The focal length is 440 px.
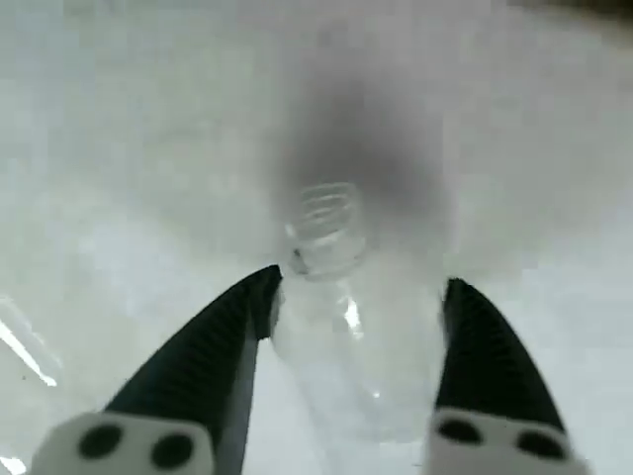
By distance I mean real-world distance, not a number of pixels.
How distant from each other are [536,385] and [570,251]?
3.11 inches

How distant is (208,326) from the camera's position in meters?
0.110

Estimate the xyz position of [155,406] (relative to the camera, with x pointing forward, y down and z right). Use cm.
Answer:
(8.5, 3.2, -3.2)

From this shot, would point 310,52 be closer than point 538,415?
No

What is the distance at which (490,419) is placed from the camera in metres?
0.080

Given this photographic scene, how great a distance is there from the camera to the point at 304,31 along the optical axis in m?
0.125

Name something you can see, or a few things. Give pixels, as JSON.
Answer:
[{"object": "clear uncapped bottle", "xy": [341, 327]}]

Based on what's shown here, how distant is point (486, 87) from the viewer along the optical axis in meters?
0.129

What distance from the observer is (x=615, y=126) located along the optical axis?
13.1cm

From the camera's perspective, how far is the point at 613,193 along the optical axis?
0.466ft

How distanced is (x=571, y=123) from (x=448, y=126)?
0.035m

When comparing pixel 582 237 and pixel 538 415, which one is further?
pixel 582 237

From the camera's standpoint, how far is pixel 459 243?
0.157m

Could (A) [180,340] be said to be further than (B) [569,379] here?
No

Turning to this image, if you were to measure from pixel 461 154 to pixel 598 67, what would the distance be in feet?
0.140

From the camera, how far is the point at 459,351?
0.100 m

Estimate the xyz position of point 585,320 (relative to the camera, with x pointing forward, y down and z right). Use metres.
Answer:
(0.168, 0.031, 0.098)
